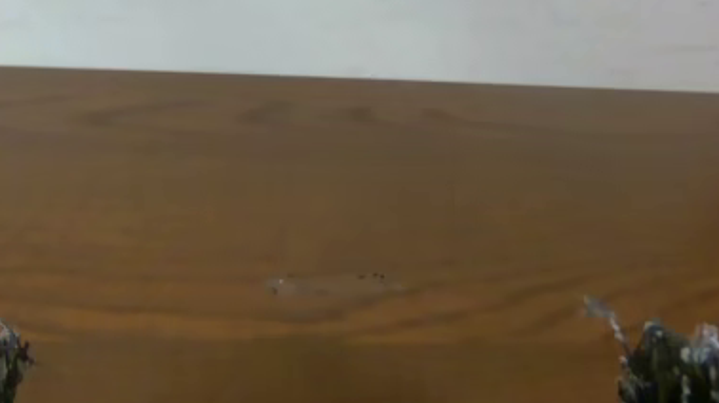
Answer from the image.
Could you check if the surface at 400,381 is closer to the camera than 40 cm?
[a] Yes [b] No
[a] Yes
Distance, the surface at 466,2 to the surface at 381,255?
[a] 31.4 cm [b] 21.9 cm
[a] 31.4 cm
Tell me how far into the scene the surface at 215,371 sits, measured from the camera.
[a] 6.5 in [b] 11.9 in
[b] 11.9 in
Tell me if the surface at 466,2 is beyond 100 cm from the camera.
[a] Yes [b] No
[b] No
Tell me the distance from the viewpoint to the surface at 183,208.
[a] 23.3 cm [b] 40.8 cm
[b] 40.8 cm
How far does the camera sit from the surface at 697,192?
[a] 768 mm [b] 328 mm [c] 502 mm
[c] 502 mm
